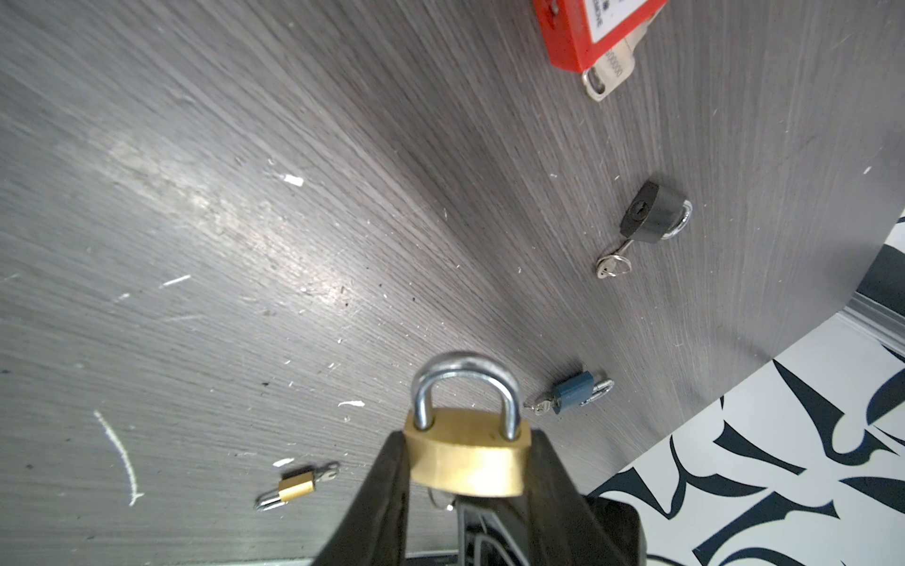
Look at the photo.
* **the brass padlock at (469, 446)_width:** 3 cm
* **the black padlock at (658, 213) depth from viewpoint:** 18 cm
